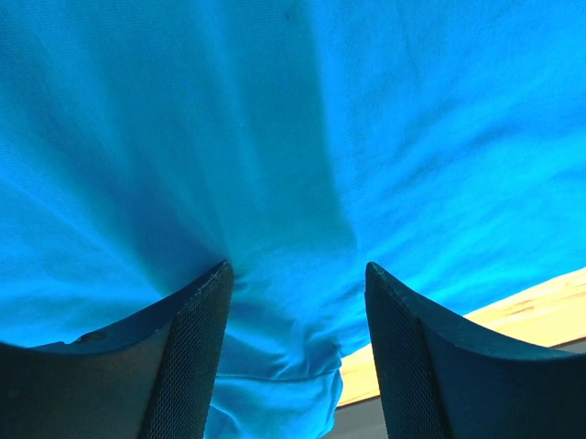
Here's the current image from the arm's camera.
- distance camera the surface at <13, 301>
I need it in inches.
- around 5.5 in
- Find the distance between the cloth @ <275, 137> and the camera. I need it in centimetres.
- around 11.6 cm
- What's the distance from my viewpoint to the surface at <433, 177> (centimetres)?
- around 13.8 cm
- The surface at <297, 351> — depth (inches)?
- around 7.4 in
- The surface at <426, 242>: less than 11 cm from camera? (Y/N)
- N
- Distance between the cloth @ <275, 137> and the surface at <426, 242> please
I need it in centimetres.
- around 8.8 cm
